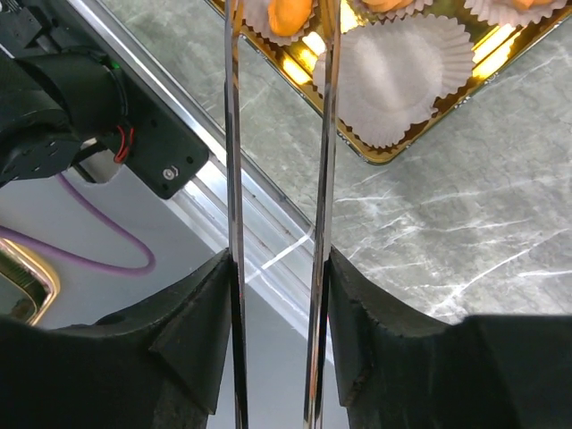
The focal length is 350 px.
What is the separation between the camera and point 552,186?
236 mm

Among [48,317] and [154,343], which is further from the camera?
[48,317]

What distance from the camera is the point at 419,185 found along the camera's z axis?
261 mm

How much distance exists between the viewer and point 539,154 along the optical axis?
0.229 meters

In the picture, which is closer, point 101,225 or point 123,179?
point 123,179

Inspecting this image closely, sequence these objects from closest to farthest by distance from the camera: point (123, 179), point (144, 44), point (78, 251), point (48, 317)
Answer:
point (144, 44), point (123, 179), point (78, 251), point (48, 317)

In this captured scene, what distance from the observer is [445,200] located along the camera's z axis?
0.261 meters

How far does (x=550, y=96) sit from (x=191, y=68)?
0.796 feet

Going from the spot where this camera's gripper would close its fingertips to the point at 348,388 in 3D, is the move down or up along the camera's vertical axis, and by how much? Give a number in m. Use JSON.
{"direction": "down", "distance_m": 0.025}

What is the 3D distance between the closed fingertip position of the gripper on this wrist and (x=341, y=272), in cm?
4.3

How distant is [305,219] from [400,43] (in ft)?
0.504

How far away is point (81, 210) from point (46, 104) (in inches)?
7.97

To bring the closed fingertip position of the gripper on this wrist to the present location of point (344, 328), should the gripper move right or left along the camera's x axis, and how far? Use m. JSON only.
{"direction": "right", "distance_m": 0.019}

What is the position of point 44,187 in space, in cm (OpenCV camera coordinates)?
(-25.8, -2.6, 36.1)

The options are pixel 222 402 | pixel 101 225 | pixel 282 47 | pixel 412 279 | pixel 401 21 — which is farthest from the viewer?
pixel 222 402

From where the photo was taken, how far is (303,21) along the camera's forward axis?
0.667 feet

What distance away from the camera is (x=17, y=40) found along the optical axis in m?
0.275

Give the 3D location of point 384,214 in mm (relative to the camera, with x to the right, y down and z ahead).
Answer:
(73, 2, 280)

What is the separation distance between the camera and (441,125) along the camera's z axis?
0.237m

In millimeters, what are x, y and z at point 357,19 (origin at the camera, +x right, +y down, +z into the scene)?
(37, -110, 198)

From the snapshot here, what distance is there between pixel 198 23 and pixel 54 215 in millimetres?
269

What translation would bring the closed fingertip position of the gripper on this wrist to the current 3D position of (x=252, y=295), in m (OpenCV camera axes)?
(-0.036, 0.066, 0.209)

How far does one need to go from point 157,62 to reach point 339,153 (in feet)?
0.513

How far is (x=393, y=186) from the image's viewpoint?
0.267 meters

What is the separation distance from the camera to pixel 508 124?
22.6 centimetres

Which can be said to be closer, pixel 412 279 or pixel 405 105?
pixel 405 105
